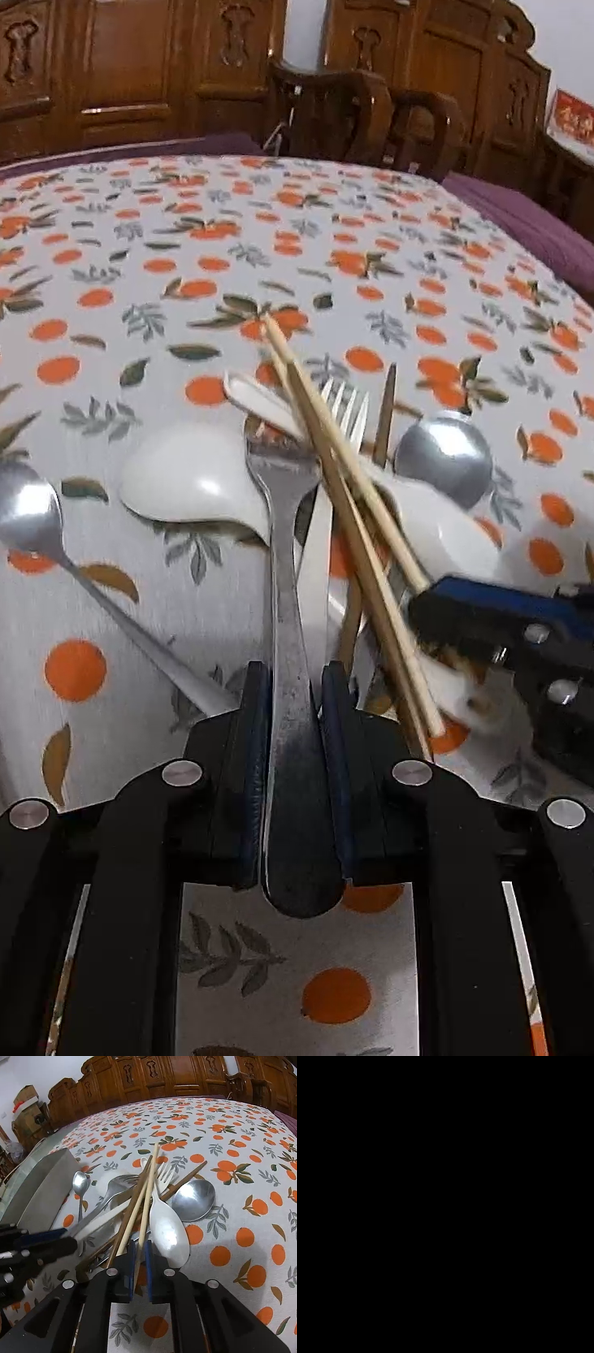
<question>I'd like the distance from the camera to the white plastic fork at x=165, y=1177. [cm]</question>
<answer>17 centimetres.</answer>
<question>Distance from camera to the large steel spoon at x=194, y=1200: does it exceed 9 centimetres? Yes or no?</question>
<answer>Yes.</answer>
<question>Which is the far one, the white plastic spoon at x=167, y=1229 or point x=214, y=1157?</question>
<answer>Point x=214, y=1157.</answer>
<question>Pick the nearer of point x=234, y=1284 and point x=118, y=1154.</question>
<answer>Point x=234, y=1284.</answer>
